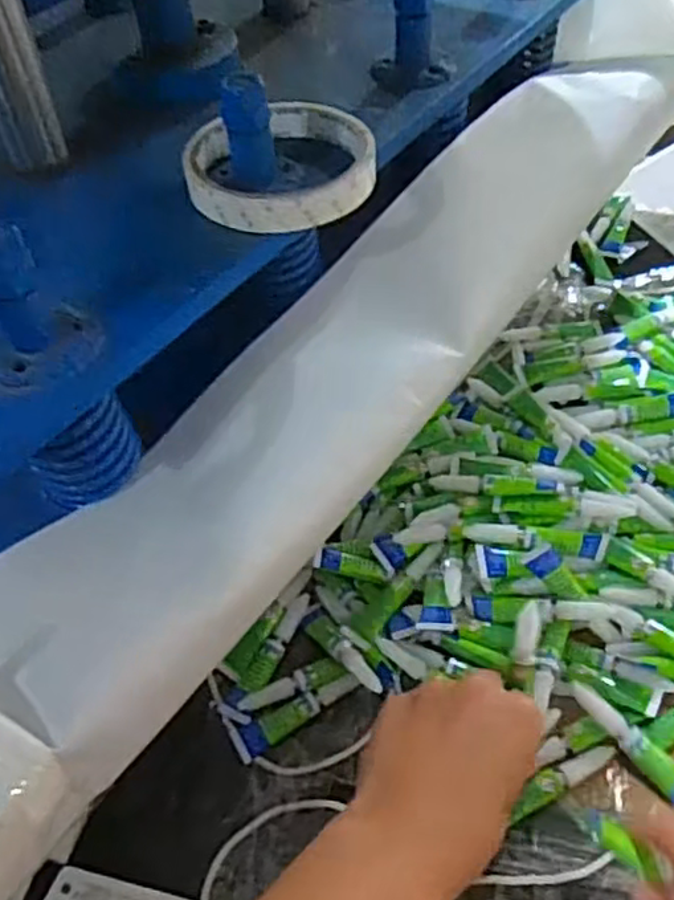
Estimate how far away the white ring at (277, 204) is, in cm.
38.2
